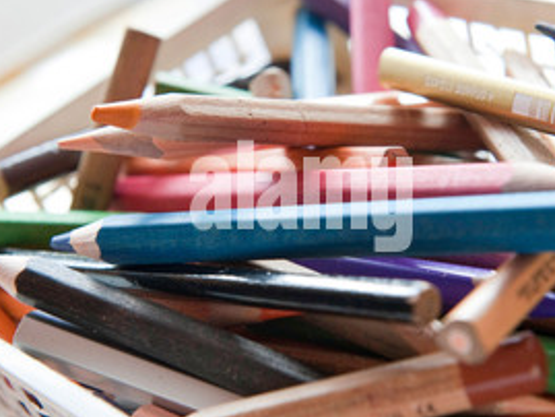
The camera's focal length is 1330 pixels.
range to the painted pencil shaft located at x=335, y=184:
26 cm
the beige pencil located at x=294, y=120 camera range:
27 cm
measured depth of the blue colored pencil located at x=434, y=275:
25 cm
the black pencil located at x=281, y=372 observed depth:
24 cm
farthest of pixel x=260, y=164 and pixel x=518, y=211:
Pixel x=260, y=164
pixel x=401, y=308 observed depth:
22 cm
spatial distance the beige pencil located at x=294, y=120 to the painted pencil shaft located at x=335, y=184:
2 cm
